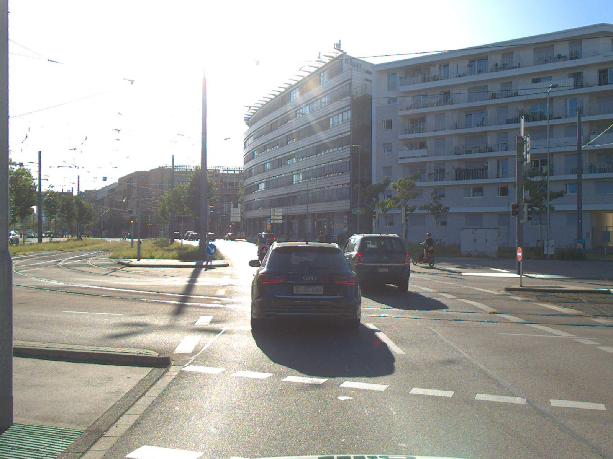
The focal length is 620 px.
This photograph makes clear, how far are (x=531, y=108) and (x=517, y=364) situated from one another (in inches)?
2503

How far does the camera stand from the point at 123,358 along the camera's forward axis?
7.62m

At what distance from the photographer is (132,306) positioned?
14.7m

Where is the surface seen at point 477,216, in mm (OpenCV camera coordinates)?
(19364, -1431, 69202)

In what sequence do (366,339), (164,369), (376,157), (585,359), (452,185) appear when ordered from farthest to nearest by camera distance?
(376,157) > (452,185) > (366,339) > (585,359) > (164,369)

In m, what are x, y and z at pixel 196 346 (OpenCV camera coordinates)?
(-1.58, 1.60, 8.99)

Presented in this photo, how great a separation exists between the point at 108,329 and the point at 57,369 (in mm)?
3663

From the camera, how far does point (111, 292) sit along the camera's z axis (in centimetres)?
1838

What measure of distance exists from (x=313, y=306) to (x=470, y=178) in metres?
62.2

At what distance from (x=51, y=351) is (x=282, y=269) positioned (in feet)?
10.9

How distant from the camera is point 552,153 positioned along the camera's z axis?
6382cm

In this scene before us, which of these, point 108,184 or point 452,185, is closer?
point 108,184

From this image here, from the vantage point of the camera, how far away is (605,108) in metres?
61.2

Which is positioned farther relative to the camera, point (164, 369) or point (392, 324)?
point (392, 324)

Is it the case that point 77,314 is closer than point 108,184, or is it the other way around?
point 77,314

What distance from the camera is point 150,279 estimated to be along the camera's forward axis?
931 inches

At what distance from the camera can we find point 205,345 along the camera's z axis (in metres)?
9.06

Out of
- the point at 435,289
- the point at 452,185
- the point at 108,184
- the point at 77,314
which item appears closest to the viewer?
the point at 77,314

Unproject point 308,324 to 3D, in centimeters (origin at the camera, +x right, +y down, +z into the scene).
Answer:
(3, 139, 954)

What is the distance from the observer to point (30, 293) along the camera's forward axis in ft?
59.4

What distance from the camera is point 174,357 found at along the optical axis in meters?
8.17

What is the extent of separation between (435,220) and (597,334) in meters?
63.0

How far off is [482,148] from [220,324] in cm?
6168
